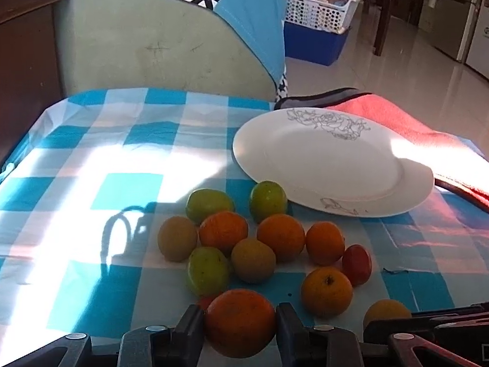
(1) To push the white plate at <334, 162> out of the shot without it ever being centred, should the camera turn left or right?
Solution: left
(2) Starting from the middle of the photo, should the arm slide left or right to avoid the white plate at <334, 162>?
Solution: left
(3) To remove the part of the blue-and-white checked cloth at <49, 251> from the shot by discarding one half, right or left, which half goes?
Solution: left
